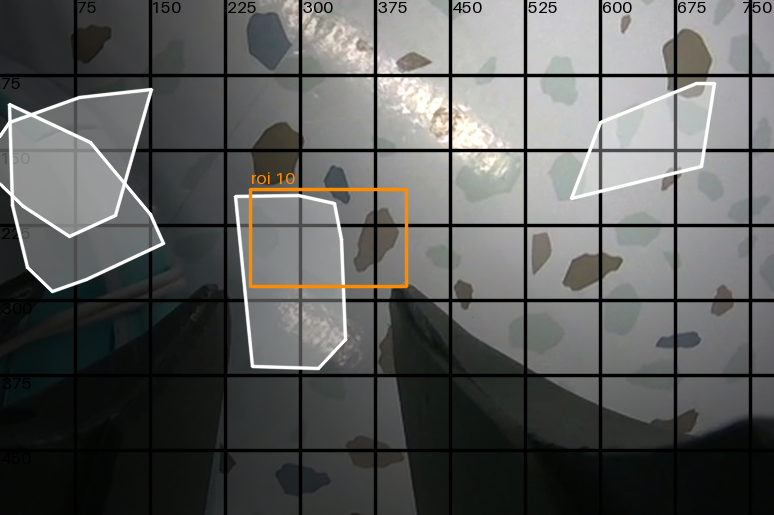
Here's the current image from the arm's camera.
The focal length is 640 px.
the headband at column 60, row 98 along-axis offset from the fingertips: 4 centimetres
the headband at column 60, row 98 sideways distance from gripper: 6 centimetres left
